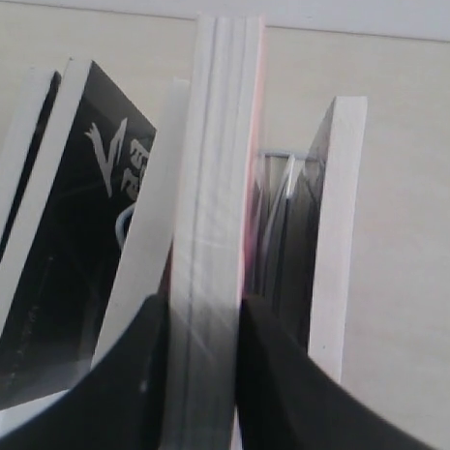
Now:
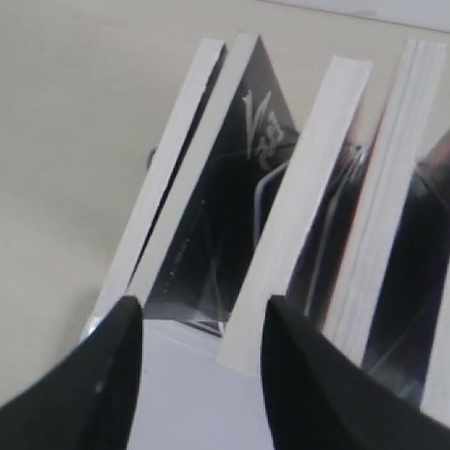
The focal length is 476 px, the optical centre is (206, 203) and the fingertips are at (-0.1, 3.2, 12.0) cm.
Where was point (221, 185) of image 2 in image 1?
[74, 233]
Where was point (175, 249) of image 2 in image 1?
[16, 326]
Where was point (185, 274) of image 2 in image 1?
[46, 339]
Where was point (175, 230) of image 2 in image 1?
[10, 307]
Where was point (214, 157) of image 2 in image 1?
[52, 201]
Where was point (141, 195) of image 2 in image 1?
out of view
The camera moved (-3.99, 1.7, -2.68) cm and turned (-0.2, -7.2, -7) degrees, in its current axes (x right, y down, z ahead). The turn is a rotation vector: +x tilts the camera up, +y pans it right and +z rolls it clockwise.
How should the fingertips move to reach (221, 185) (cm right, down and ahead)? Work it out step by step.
Same point in image 1: (74, 233)
Lens distortion: small
With the camera's turn undone = (74, 233) rotated by (0.2, 7.2, 7) degrees = (134, 218)
Shift in x = 134 - 221 = -87 px
Pixels from centre = 134 - 206 = -72 px
Depth = (focal length · move right - pixels from centre · move ahead) / shift = (476 · (-3.99) - (-72) · (-2.68)) / (-87) = (-1899.24 - 192.96) / (-87) = -2092.2 / (-87) = 24.0 cm
Right of the camera = (x - centre x) · depth / focal length = (221 - 206) · 24.0 / 476 = 0.8 cm
Down from the camera = (y - centre y) · depth / focal length = (185 - 203) · 24.0 / 476 = -0.9 cm
From the fingertips = (right, down, depth) - fingertips = (0.8, -0.9, 24.0) - (-0.1, 3.2, 12.0) = (0.9, -4.1, 12.0) cm
If I closed now, would that point be between the fingertips? no
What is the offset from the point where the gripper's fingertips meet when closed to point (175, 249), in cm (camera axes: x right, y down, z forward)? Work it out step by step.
Same point in image 1: (16, 326)
Lens distortion: small
With the camera's turn undone = (16, 326) rotated by (0.2, 7.2, 7) degrees = (70, 300)
Shift in x = 70 - 175 = -105 px
Pixels from centre = 70 - 206 = -136 px
Depth = (focal length · move right - pixels from centre · move ahead) / shift = (476 · (-3.99) - (-136) · (-2.68)) / (-105) = (-1899.24 - 364.48) / (-105) = -2263.72 / (-105) = 21.6 cm
Right of the camera = (x - centre x) · depth / focal length = (175 - 206) · 21.6 / 476 = -1.4 cm
Down from the camera = (y - centre y) · depth / focal length = (249 - 203) · 21.6 / 476 = 2.1 cm
From the fingertips = (right, down, depth) - fingertips = (-1.4, 2.1, 21.6) - (-0.1, 3.2, 12.0) = (-1.3, -1.1, 9.6) cm
If I closed now, would that point be between the fingertips? no
